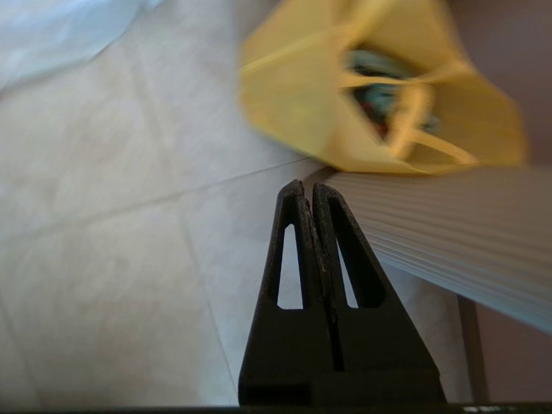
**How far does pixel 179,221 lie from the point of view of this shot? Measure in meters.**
approx. 0.657 m

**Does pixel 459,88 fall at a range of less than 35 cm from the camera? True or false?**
false

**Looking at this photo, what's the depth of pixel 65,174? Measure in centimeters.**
approx. 59.1 cm

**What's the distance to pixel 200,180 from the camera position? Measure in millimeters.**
approx. 661 mm

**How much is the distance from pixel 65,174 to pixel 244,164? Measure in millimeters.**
approx. 293 mm

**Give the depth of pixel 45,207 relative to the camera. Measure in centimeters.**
approx. 58.7 cm

